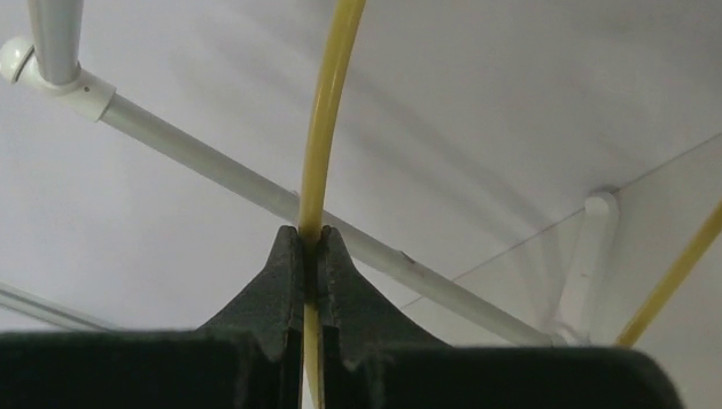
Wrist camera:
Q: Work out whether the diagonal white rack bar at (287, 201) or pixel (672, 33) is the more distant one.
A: The farther one is pixel (672, 33).
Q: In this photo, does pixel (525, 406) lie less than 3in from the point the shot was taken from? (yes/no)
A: yes
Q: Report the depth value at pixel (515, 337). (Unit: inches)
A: Looks like 19.4in.
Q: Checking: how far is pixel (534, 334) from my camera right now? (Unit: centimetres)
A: 51.7cm, roughly.
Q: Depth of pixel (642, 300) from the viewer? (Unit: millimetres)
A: I'd estimate 516mm.
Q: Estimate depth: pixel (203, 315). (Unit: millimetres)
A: 850mm.
